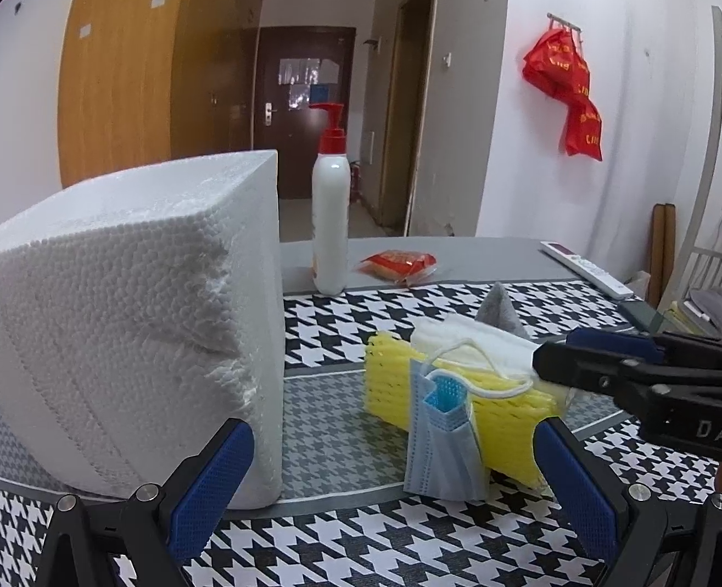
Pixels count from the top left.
the spot at pixel (650, 402) or the spot at pixel (595, 206) nearer to camera
Tell me briefly.
The spot at pixel (650, 402) is closer.

The spot at pixel (336, 32): more than 100 cm from the lens or not? (yes/no)
yes

From the camera's viewpoint, is the spot at pixel (490, 320) closer in than the spot at pixel (246, 262)? (yes/no)
no

how far apart the spot at pixel (246, 262) and the spot at pixel (415, 580)
A rough figure will do. Tell me briefly.
It comes to 17 cm.

